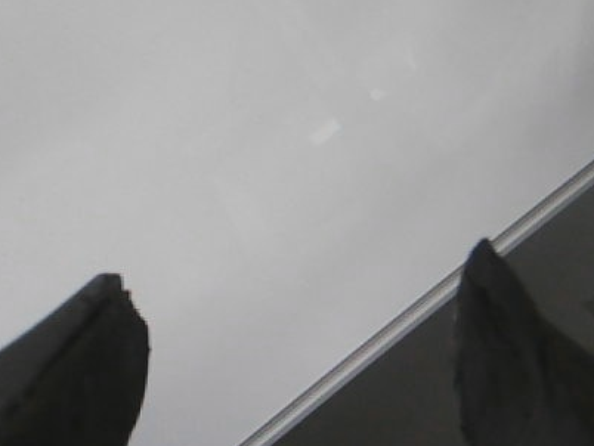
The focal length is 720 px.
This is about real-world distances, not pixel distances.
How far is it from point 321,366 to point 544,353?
0.379 metres

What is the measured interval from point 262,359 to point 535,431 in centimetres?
35.3

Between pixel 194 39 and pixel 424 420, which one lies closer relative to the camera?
pixel 194 39

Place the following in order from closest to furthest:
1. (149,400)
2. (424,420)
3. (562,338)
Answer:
(562,338) → (149,400) → (424,420)

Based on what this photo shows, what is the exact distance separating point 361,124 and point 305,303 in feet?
0.371

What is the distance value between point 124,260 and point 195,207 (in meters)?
0.043

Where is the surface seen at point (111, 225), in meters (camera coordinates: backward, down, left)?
(-0.349, 0.001, 0.089)

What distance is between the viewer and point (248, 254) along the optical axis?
1.292 ft

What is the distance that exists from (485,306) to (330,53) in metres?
0.267

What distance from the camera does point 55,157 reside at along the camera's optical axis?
1.049 feet

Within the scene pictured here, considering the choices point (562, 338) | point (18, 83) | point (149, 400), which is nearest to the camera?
point (562, 338)

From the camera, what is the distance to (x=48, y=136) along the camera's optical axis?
31.4cm

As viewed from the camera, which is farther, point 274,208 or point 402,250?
point 402,250

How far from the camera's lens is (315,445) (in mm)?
1156

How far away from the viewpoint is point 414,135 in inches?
15.81

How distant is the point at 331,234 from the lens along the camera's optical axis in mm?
412

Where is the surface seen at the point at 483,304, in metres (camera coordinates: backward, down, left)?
(-0.106, 0.012, -0.027)

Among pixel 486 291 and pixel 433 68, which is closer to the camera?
pixel 486 291

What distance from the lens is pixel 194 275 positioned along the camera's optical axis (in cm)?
38.4

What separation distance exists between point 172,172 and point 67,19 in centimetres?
8.8

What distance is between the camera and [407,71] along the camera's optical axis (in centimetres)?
37.8

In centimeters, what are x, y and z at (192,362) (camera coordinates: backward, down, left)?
(-41.3, 7.7, 5.8)

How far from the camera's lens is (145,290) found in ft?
1.233
